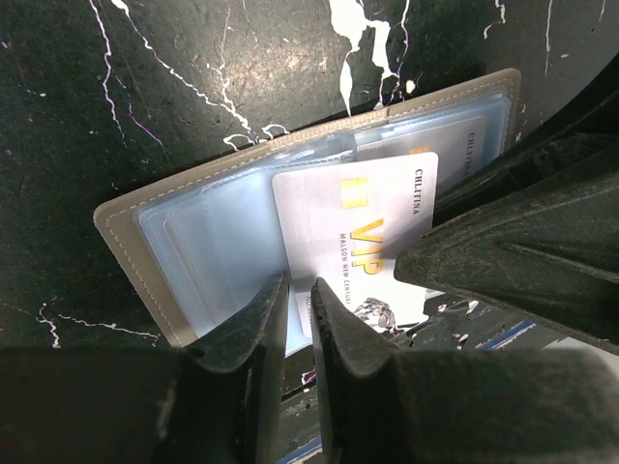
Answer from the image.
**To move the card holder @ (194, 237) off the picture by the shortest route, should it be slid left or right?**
left

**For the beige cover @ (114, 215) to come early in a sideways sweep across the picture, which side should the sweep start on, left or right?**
left

